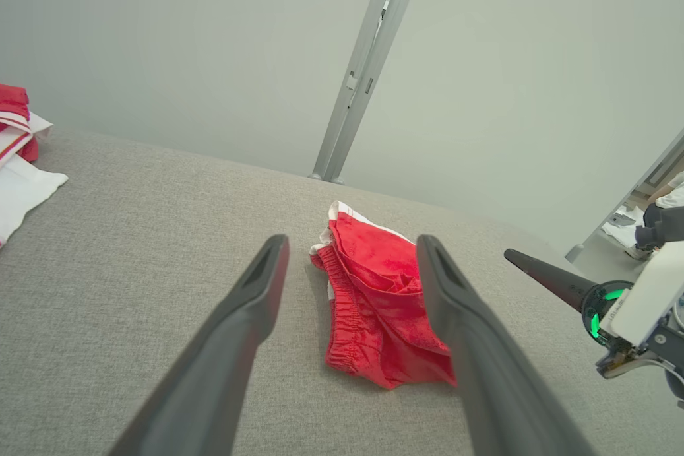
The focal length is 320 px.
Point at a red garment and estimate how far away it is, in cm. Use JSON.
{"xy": [386, 348], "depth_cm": 24.9}
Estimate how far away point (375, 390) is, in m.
0.251
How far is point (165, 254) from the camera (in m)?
0.279
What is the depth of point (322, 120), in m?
0.751
